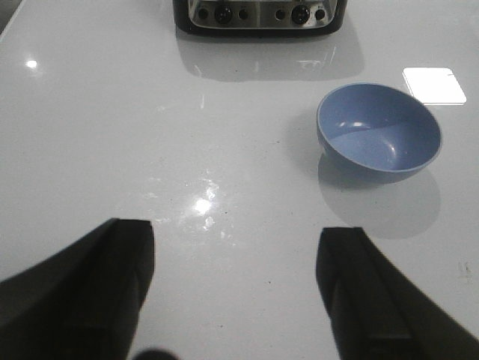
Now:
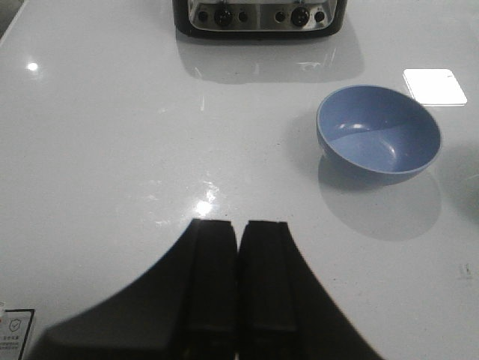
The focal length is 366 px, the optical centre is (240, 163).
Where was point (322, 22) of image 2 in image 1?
[322, 20]
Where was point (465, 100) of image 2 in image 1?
[464, 99]
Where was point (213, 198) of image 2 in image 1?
[213, 196]
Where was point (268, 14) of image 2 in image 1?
[268, 12]
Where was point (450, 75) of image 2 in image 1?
[449, 74]
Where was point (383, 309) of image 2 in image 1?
hidden
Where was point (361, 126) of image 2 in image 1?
[362, 124]
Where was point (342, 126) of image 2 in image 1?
[342, 124]
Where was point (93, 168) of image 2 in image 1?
[93, 165]
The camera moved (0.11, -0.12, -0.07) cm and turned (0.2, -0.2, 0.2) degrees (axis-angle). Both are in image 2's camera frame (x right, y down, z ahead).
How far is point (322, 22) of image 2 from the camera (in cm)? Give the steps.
Same point in image 1: (322, 20)
Lens distortion: small
Without the rotation = (322, 20) rotated by (-0.2, 0.2, -0.2) degrees = (323, 21)
Disparity in x = 323 − 322 = 1 px, too small to triangulate
Estimated depth ≈ 56.5 cm
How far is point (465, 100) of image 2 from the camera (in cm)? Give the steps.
Same point in image 1: (464, 99)
Lens distortion: small
Without the rotation = (464, 99) rotated by (-0.2, 0.2, -0.2) degrees = (465, 99)
Disparity in y = 99 − 100 = -1 px, too small to triangulate
Estimated depth ≈ 51.9 cm
